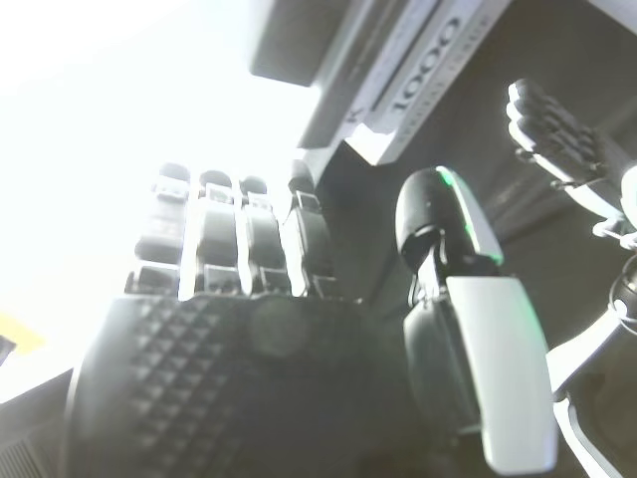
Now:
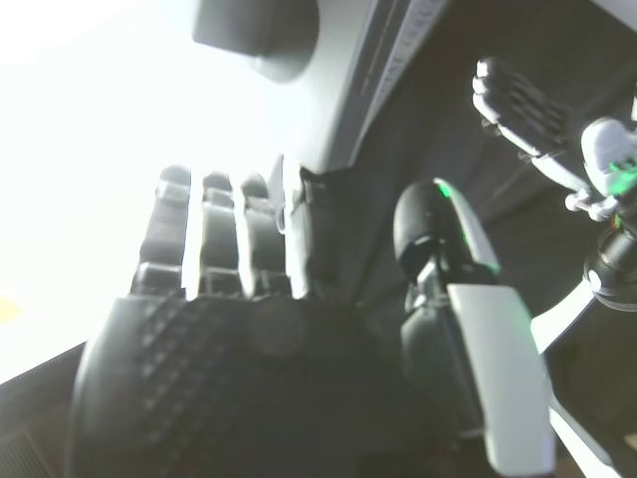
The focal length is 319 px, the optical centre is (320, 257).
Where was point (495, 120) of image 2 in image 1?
[530, 149]
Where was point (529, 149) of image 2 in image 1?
[563, 177]
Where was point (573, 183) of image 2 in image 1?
[605, 211]
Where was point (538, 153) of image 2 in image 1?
[572, 181]
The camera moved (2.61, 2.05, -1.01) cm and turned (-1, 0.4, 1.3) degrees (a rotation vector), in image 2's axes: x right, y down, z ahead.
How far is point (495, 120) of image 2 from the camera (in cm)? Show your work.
In image 1: (530, 149)
Lens distortion: too large to triangulate
Estimated depth ≈ 29.9 cm
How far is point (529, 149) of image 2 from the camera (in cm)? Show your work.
In image 1: (563, 177)
Lens distortion: too large to triangulate
Estimated depth ≈ 31.3 cm
